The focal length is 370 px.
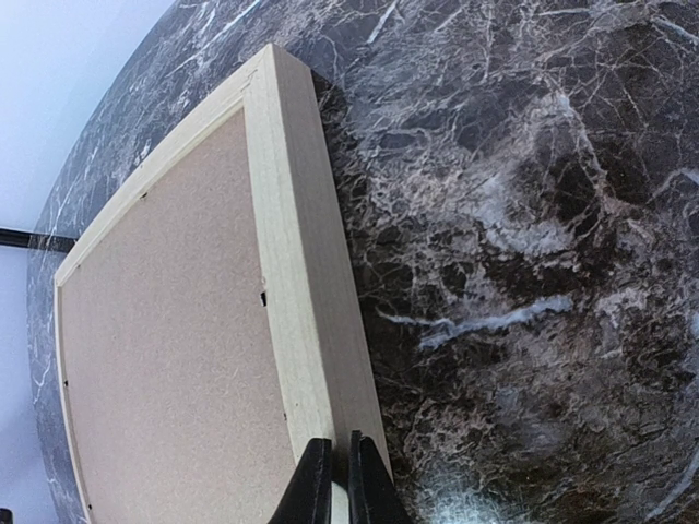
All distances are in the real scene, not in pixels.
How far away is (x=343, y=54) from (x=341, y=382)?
0.418ft

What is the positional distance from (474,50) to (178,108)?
0.195 m

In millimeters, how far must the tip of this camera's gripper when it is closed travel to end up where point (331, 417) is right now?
10

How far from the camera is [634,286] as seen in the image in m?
0.076

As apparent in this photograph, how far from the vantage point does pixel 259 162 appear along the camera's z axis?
12.7 centimetres

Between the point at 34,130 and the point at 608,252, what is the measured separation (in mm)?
643

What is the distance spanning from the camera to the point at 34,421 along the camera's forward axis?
1.780 feet

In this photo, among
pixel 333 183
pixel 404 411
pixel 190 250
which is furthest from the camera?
pixel 190 250

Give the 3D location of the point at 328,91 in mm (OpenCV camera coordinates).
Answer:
(-5, -70, 143)

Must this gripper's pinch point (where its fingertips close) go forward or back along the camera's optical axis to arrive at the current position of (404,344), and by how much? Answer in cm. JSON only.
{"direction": "forward", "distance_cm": 2.0}

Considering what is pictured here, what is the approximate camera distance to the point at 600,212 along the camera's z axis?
8.3cm

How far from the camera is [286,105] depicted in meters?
0.128

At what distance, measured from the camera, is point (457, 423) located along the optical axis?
10.1 centimetres

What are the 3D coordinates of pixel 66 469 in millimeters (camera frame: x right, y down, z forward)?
(-393, 297, 379)

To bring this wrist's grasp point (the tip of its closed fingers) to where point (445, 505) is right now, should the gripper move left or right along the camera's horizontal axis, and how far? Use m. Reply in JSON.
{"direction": "right", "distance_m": 0.033}

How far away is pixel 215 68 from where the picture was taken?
20.0 cm

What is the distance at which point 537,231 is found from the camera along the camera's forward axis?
0.306ft

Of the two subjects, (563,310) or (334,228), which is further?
(334,228)

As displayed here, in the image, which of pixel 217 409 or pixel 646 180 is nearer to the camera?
pixel 646 180

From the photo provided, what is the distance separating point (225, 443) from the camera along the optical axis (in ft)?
0.467

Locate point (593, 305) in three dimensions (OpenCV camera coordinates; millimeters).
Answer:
(66, 11, 82)

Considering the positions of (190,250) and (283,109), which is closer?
(283,109)

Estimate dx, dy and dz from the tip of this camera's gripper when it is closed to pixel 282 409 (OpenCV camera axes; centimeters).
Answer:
(-2.1, 0.0, 3.1)

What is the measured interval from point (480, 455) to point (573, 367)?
3.8 cm

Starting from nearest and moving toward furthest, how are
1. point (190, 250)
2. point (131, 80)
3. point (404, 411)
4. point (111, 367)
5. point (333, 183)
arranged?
1. point (404, 411)
2. point (333, 183)
3. point (190, 250)
4. point (111, 367)
5. point (131, 80)

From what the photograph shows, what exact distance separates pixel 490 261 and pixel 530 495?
0.231ft

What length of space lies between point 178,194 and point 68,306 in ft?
0.731
